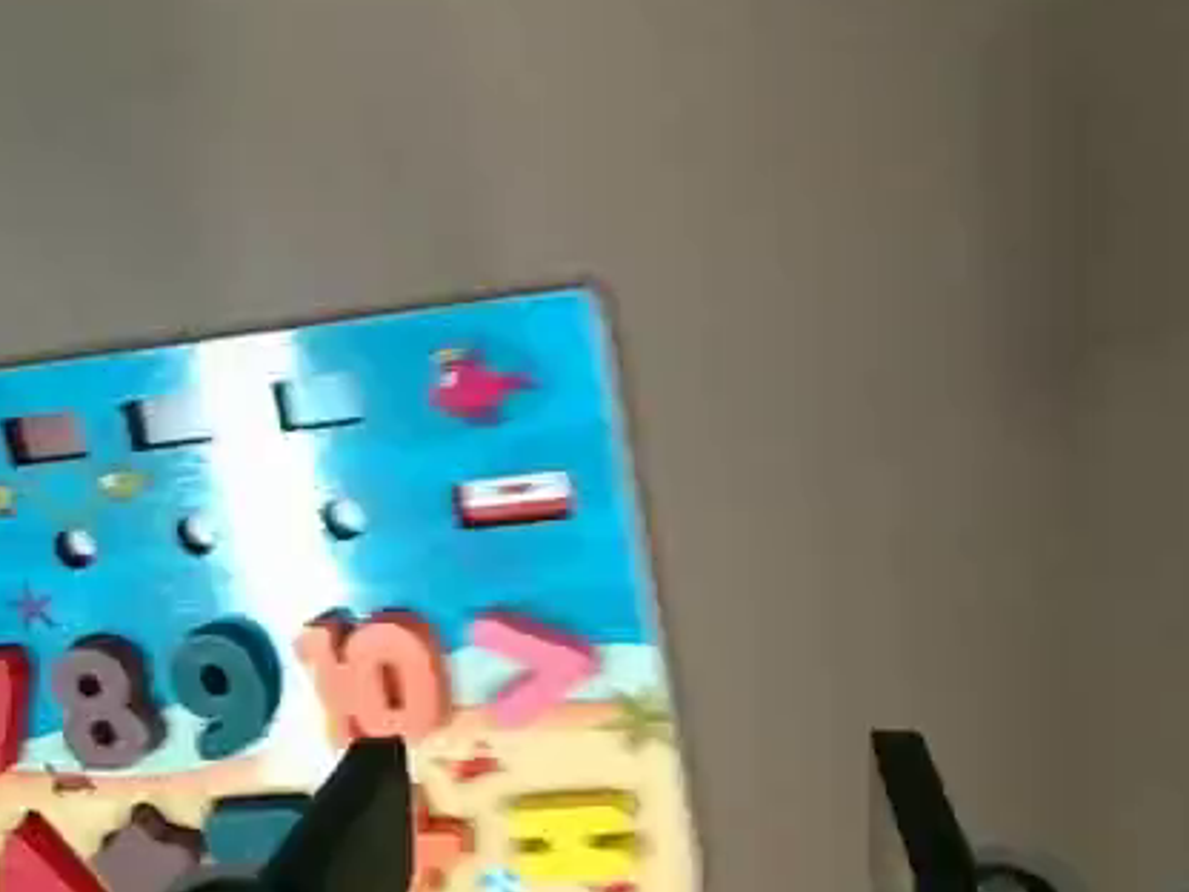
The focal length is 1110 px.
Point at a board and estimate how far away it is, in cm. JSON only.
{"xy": [538, 358], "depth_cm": 28.6}
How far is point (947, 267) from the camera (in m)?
0.270
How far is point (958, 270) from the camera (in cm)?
27.0
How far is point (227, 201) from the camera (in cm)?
29.3
